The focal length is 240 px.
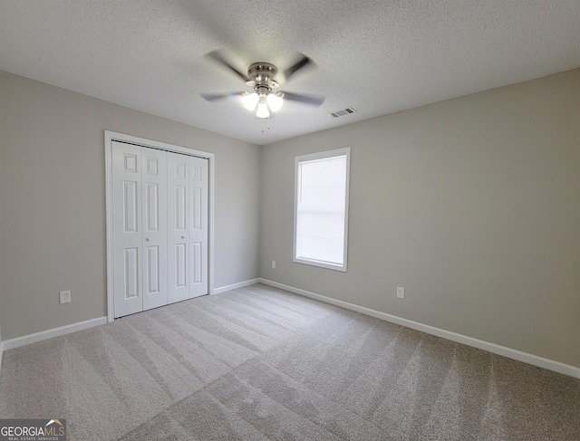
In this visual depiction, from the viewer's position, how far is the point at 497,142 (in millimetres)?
2377

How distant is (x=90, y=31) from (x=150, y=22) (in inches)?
19.2

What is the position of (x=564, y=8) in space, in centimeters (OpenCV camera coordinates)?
(165, -127, 145)

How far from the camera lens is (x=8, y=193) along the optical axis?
2275mm

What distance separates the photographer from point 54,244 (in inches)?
99.9

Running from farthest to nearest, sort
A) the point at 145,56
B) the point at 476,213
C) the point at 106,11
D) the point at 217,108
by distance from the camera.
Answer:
the point at 217,108, the point at 476,213, the point at 145,56, the point at 106,11

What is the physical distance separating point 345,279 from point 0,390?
3.42 meters

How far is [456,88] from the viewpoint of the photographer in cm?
240

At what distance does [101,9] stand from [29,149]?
1.74 meters

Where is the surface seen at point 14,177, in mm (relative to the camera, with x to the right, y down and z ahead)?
(-2637, -416, 2303)

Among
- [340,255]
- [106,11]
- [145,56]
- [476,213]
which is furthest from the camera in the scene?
[340,255]

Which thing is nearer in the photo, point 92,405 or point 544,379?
point 92,405

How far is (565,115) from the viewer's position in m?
2.08

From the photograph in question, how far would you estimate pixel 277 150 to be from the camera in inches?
171

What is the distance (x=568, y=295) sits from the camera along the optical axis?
6.83 feet

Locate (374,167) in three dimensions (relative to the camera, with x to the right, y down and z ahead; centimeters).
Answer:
(113, -71, 320)

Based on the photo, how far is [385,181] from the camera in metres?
3.12

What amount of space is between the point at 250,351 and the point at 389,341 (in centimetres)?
147

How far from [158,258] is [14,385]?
1717mm

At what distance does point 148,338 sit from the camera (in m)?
2.56

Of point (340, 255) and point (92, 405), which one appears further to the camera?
point (340, 255)

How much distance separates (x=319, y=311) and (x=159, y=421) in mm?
2181

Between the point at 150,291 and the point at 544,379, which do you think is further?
the point at 150,291
